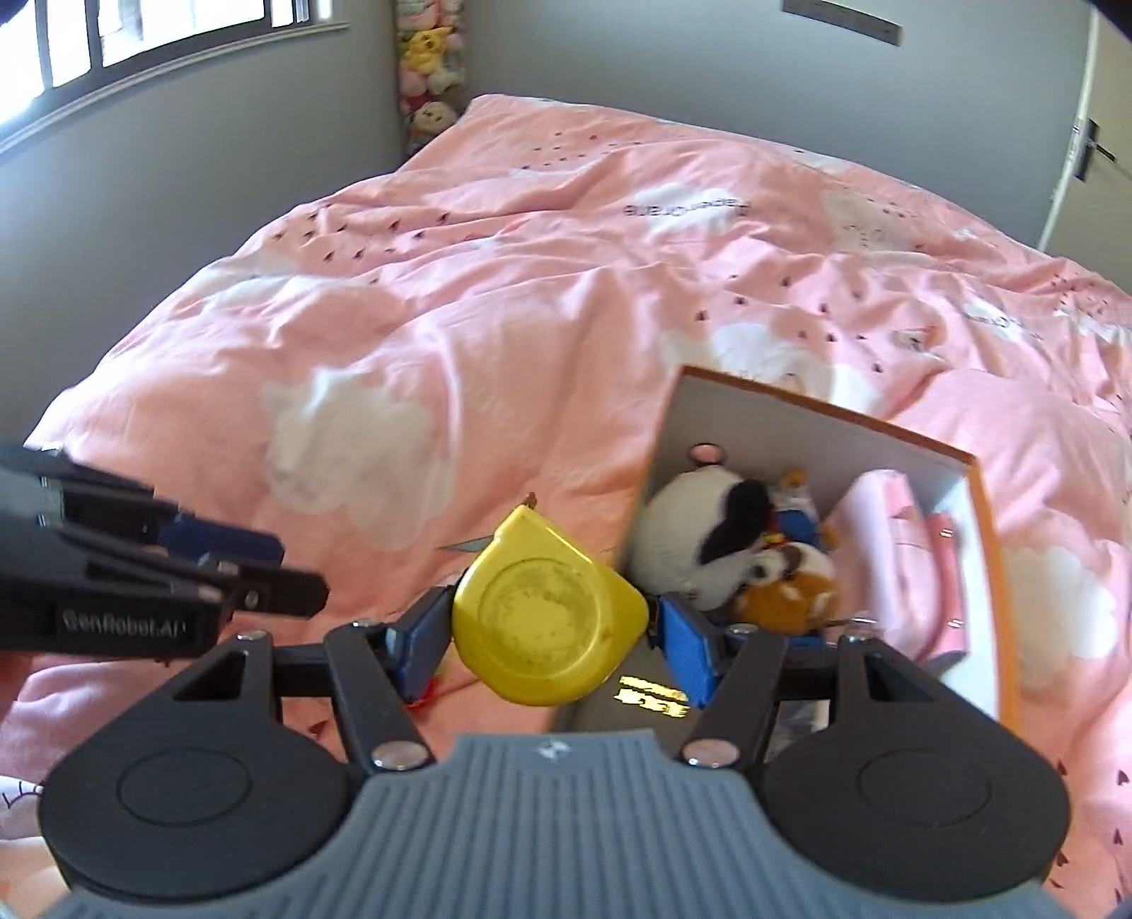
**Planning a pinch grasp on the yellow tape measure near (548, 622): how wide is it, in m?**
0.045 m

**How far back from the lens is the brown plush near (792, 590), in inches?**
10.8 in

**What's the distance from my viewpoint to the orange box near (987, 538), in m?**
0.235 m

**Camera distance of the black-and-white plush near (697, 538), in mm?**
276 mm

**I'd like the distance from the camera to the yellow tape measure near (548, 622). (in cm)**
12.7 cm

